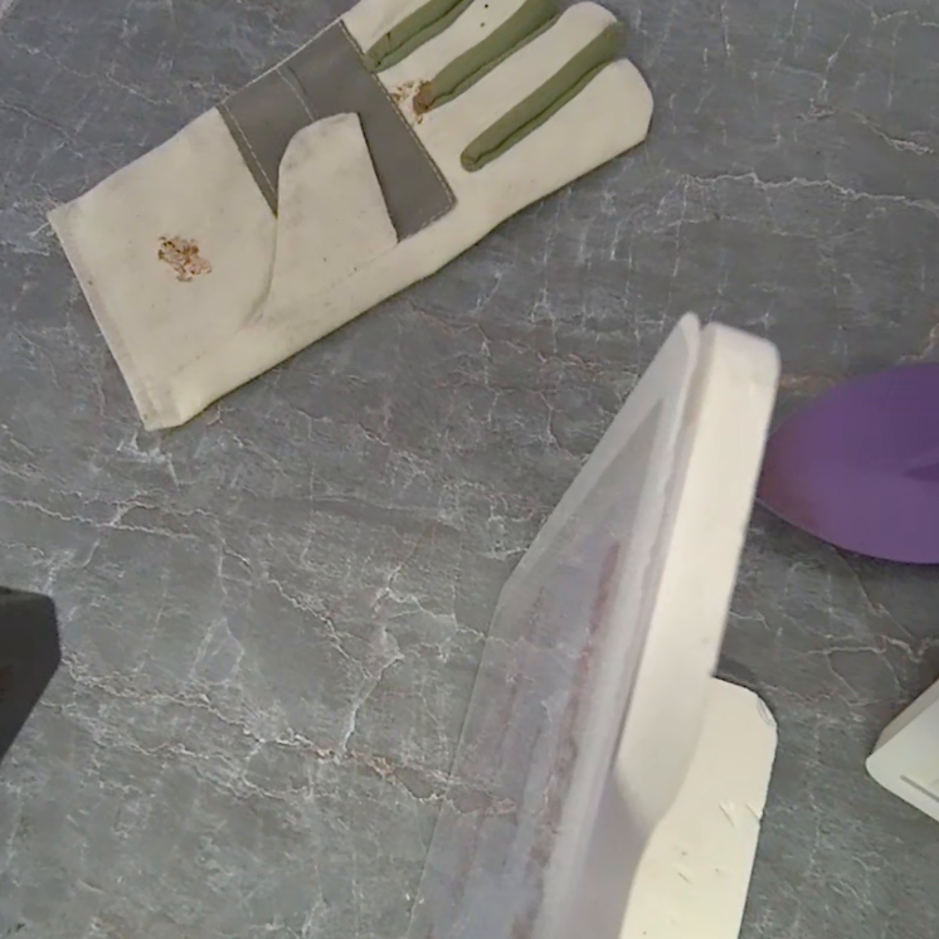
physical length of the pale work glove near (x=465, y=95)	0.253 meters
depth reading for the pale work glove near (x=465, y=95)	0.373 meters
